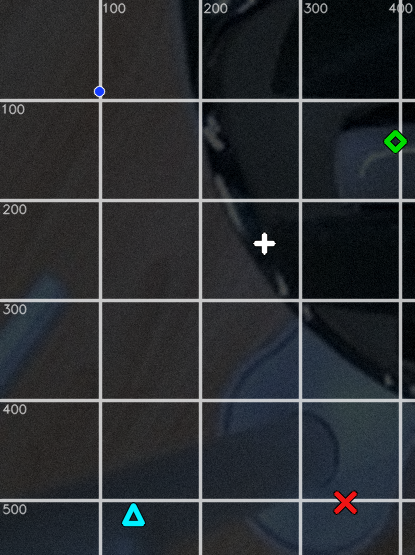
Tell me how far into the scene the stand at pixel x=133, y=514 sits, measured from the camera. By my estimate, the stand at pixel x=133, y=514 is 18.4 cm from the camera.
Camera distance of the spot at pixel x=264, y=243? In camera coordinates, the spot at pixel x=264, y=243 has a depth of 12.0 cm.
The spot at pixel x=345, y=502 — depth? By my estimate, the spot at pixel x=345, y=502 is 23.5 cm from the camera.
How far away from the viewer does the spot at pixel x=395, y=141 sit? The estimated depth of the spot at pixel x=395, y=141 from the camera is 9.9 cm.
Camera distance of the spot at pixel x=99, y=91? The distance between the lens and the spot at pixel x=99, y=91 is 30.0 cm.
